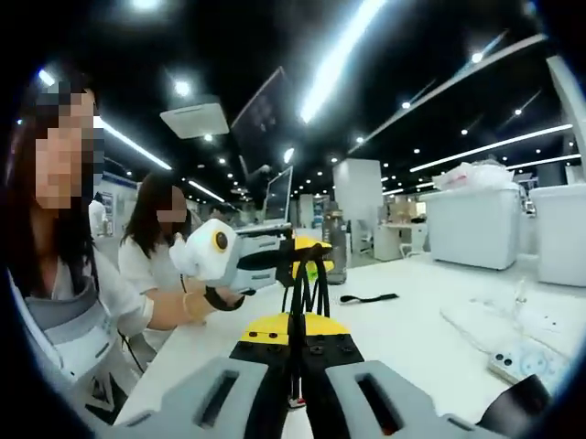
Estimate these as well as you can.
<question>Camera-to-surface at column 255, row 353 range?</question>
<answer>About 6.1 centimeters from the camera.</answer>
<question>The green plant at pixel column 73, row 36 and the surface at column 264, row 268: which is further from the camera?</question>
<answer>The camera can't see the green plant from here.</answer>
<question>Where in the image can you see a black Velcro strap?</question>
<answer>column 368, row 298</answer>
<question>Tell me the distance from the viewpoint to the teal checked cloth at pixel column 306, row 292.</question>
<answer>The camera can't see the teal checked cloth from here.</answer>
